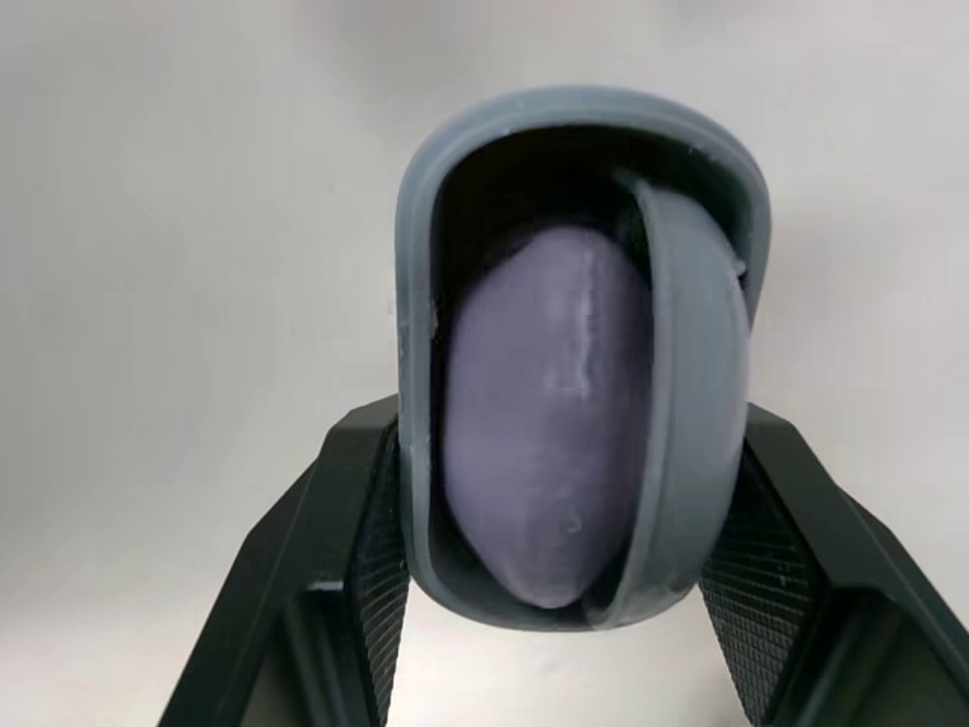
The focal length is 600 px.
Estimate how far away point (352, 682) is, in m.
0.06
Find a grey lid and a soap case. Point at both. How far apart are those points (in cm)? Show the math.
Grey lid: pixel (689, 400), depth ≈ 5.7 cm
Soap case: pixel (576, 365), depth ≈ 5.6 cm
Offset in the image plane ≈ 1.2 cm
Depth offset = 5.7 − 5.6 = 0.1 cm
Total distance = √(offset in the image plane² + depth offset²) = √(1.2² + 0.1²) = 1.2 cm
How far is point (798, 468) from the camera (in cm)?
6.5
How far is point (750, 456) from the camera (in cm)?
6.7
